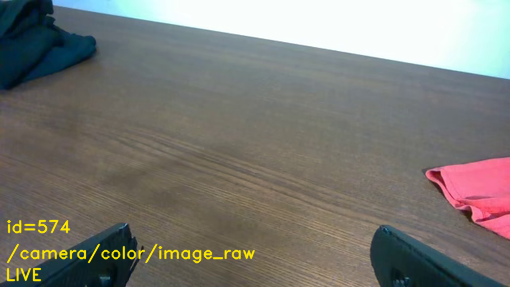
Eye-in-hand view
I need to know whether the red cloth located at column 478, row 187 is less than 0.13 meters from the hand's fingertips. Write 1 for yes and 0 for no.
0
